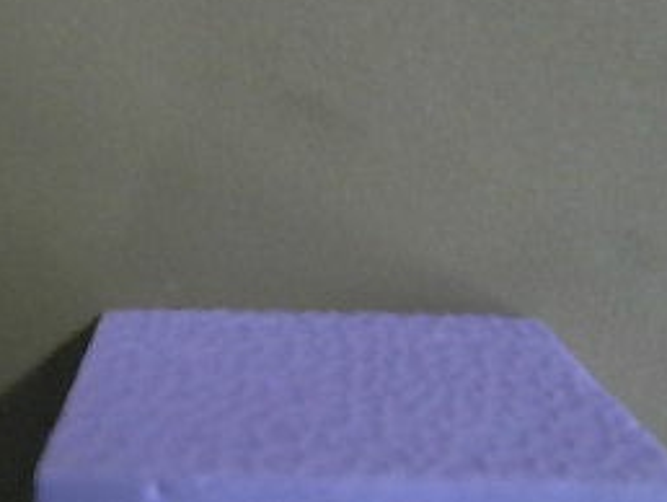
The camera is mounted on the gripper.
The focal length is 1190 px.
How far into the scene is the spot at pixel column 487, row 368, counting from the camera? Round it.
approximately 0.15 m
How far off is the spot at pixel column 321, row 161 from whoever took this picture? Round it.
approximately 0.17 m
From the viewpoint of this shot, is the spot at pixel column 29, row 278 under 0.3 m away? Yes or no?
yes
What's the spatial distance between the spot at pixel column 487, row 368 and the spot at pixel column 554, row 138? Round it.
approximately 0.04 m
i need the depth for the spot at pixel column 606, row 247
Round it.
approximately 0.17 m
